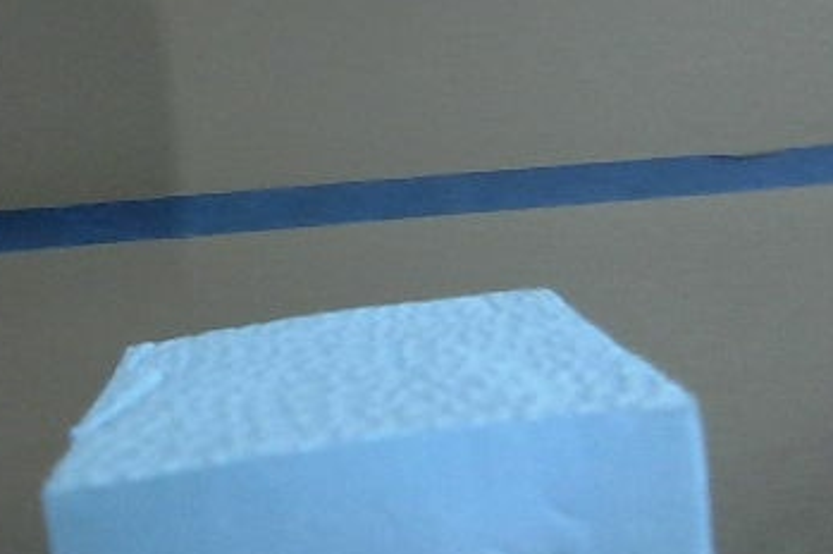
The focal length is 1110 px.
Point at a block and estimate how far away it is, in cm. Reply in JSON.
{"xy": [294, 447], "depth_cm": 11.6}
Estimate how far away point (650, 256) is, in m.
0.262
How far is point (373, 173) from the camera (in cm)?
25.6
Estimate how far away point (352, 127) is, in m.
0.256
